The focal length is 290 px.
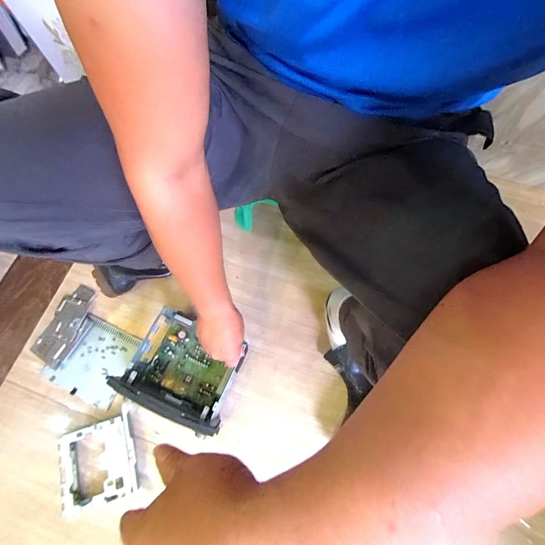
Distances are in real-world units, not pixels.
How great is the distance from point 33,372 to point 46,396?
68mm

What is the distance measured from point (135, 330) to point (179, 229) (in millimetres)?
449

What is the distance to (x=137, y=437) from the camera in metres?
0.59

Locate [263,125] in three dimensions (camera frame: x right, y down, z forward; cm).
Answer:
(-1.1, -18.1, 35.8)

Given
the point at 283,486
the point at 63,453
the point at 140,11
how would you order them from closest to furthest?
the point at 283,486 < the point at 140,11 < the point at 63,453

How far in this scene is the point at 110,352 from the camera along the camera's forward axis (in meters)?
0.65

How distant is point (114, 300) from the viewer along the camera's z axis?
685 millimetres

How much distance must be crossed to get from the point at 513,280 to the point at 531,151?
2.432ft

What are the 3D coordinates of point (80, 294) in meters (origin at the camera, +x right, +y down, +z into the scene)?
(-0.455, 0.052, 0.689)

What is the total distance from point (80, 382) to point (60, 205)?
49.1cm

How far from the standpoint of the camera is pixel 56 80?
804 mm

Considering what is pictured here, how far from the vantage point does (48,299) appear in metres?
0.70

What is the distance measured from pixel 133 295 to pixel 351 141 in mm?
588

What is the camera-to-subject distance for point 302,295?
68.0 centimetres

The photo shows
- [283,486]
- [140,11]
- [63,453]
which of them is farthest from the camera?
[63,453]

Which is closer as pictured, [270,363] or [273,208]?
[270,363]

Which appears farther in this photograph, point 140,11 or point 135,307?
point 135,307

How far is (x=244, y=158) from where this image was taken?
39.3 cm

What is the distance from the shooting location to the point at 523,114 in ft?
2.24

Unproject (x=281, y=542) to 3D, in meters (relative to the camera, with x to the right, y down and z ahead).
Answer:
(0.004, 0.112, 0.121)

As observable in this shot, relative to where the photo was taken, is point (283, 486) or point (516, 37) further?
point (516, 37)

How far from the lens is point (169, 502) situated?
16.0cm

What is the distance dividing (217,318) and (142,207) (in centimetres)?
20.7
